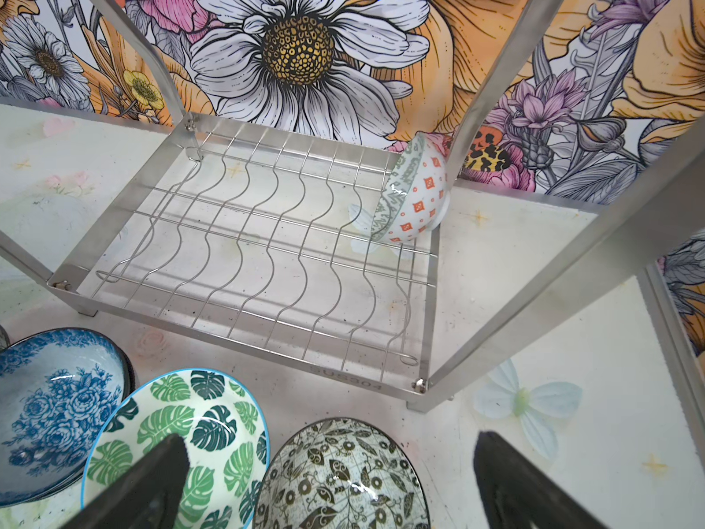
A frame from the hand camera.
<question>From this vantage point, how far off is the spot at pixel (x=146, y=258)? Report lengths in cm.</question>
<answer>It's roughly 36.3 cm from the lens.</answer>
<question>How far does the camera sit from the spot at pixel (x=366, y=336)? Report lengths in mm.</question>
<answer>That's 334 mm.</answer>
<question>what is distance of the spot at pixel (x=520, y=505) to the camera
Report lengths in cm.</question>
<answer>Looks like 7.0 cm.</answer>
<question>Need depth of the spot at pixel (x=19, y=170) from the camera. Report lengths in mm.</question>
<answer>427 mm.</answer>
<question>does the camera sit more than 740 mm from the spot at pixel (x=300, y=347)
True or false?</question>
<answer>False</answer>
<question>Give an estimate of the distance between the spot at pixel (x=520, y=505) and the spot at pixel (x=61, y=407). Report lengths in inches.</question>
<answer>~13.7 in</answer>
